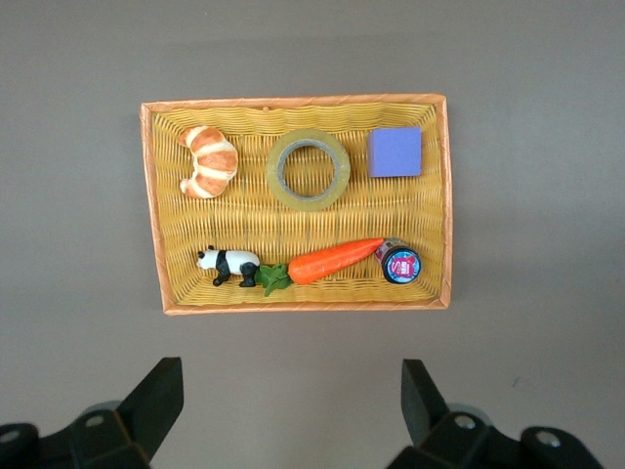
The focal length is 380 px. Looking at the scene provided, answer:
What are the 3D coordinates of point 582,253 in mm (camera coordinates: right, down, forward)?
(406, 22, 570)

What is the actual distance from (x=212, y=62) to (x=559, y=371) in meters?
0.71

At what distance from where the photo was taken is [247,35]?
1.755 ft

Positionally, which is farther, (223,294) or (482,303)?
(482,303)

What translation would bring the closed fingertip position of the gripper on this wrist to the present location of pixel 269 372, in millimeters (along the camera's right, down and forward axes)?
(-63, 149, 431)

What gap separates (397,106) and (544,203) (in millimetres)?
273

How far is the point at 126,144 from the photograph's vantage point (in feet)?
1.81

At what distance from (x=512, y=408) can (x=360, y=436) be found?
0.808ft

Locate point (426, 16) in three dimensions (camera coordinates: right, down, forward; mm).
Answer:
(156, -314, 530)

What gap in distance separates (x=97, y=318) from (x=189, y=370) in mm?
166

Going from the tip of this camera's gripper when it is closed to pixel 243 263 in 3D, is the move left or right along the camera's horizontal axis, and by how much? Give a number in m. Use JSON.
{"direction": "left", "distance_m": 0.092}

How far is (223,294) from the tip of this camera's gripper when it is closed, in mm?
395

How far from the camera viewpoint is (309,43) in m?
0.54

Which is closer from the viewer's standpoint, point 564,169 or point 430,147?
point 430,147

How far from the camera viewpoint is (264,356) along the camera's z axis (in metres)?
0.59

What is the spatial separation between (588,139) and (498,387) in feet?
1.31

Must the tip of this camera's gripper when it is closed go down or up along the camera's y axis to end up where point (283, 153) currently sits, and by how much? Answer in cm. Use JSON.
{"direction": "up", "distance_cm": 17.5}

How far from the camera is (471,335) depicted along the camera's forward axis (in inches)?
23.08

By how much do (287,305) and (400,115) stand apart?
299mm

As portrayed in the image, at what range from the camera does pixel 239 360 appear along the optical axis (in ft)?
1.95

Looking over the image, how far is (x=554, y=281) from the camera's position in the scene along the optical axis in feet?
1.89

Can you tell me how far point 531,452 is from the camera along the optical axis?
0.303 feet

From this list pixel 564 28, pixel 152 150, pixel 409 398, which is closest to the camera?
pixel 409 398

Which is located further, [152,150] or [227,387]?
[227,387]

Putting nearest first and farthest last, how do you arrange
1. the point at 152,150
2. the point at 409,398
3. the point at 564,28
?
the point at 409,398
the point at 152,150
the point at 564,28

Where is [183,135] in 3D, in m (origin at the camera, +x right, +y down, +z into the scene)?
(-0.183, -0.143, 0.521)

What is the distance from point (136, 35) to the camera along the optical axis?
0.54 meters
